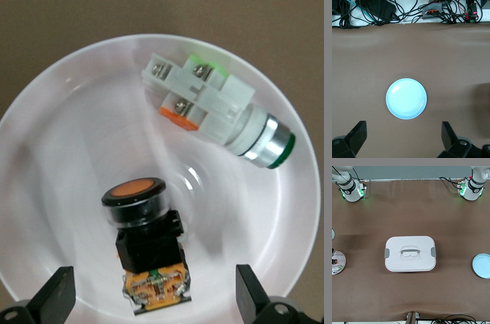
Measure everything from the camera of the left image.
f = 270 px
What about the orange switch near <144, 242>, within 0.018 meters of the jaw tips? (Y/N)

N

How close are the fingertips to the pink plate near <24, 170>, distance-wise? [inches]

around 3.7 inches

